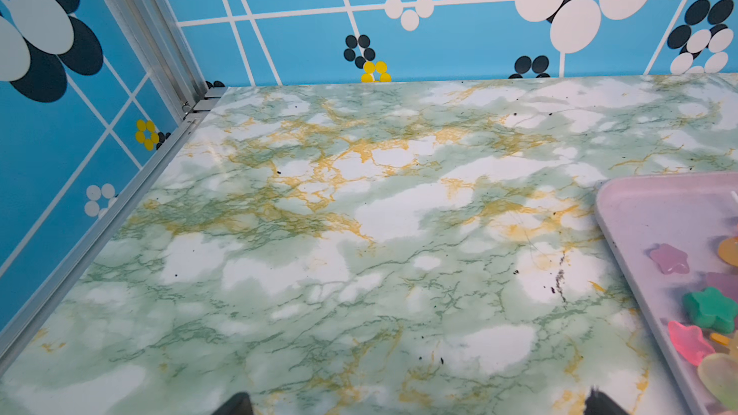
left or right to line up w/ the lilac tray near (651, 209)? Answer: right
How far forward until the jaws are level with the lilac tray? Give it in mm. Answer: roughly 161 mm
